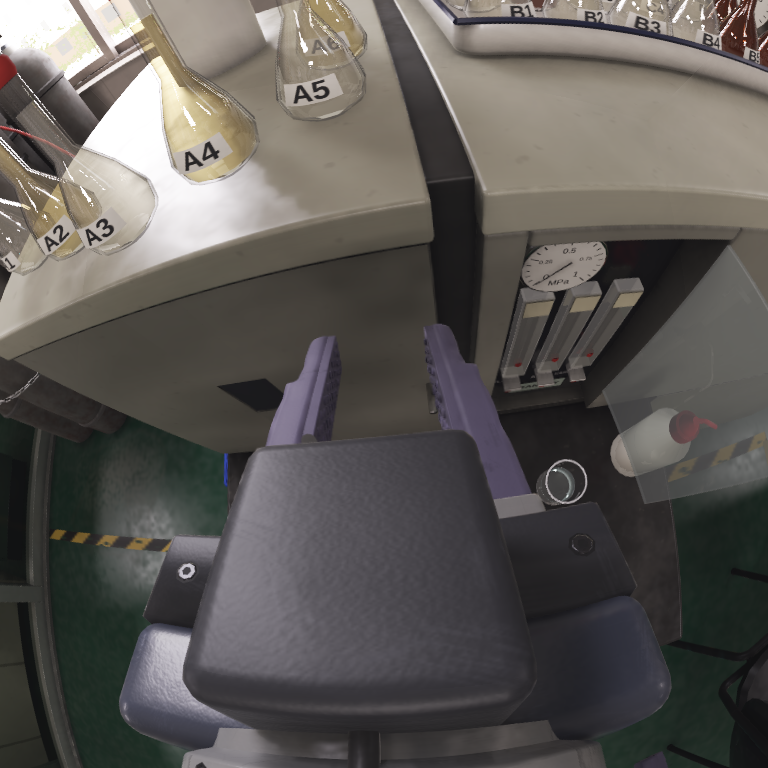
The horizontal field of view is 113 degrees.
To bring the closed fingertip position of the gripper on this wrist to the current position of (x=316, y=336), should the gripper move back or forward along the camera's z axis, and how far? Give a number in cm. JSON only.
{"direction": "forward", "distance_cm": 10.5}

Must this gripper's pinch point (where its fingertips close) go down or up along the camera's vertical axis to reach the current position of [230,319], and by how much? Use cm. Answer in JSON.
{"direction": "up", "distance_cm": 2.7}

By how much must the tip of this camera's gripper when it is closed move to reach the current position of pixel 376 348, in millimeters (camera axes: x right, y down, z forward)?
(-5, -12, 131)

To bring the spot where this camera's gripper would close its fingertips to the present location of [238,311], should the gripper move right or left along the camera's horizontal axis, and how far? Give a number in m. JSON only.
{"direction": "left", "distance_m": 0.091}

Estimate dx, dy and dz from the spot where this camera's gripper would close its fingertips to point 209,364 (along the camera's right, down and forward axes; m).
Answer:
(-0.142, 0.000, 0.129)

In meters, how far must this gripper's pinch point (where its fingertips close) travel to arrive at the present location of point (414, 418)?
0.327

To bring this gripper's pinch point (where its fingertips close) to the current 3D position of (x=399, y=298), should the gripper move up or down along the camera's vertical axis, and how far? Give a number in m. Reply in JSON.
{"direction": "up", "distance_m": 0.037}

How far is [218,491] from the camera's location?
1.231 metres

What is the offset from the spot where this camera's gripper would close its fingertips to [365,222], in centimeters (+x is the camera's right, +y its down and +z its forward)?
(-0.8, -5.9, 0.2)

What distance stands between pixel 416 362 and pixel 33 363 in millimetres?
353

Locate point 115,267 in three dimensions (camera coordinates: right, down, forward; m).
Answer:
(-0.160, -0.070, 0.188)

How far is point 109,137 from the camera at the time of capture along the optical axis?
11.28 inches

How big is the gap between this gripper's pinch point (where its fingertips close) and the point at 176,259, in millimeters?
118

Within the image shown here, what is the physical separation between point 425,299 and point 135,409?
1.141ft

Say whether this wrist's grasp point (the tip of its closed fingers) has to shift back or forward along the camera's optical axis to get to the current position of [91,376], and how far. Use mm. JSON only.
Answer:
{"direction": "forward", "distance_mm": 123}

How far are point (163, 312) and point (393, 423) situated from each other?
33.4 cm

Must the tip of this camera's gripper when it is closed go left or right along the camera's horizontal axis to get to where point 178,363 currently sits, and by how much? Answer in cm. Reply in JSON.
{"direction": "left", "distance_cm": 16.7}

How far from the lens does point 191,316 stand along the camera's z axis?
0.230 m

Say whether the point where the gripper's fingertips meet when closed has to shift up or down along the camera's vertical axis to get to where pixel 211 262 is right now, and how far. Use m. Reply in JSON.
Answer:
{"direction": "up", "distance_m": 0.047}

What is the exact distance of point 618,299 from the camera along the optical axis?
291 mm
